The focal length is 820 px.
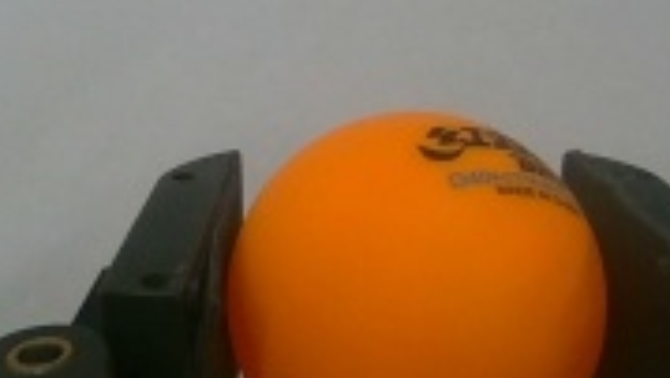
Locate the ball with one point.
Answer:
(417, 301)

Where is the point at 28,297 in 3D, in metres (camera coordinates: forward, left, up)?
(0.130, 0.050, -0.018)

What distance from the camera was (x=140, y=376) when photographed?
7.5 centimetres

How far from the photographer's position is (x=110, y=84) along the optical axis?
0.498ft

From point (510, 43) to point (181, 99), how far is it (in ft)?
0.22

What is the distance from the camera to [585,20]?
0.568 feet

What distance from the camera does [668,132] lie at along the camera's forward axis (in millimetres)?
161

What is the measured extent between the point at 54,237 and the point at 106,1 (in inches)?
2.05

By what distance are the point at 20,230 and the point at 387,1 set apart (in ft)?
0.28

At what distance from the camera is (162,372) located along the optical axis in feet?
0.25

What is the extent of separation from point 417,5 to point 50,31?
74 millimetres

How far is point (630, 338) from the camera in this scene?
0.09 meters

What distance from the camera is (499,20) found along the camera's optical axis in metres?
0.17

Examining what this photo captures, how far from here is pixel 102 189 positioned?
14.1 cm

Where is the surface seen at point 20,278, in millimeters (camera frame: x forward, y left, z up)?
(131, 52, -15)
